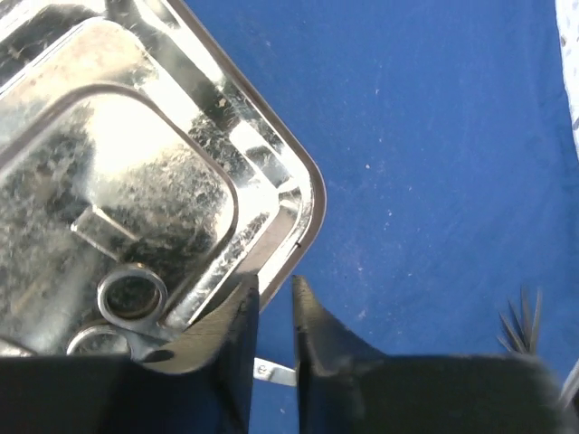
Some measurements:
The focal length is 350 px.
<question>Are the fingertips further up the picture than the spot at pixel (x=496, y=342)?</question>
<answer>Yes.</answer>
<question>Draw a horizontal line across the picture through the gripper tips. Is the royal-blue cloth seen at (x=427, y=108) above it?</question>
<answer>Yes.</answer>
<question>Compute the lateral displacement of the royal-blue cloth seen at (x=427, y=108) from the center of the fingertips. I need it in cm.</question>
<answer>10 centimetres to the right, more or less.</answer>
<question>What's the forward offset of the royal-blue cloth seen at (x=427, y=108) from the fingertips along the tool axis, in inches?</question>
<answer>Roughly 5 inches.</answer>
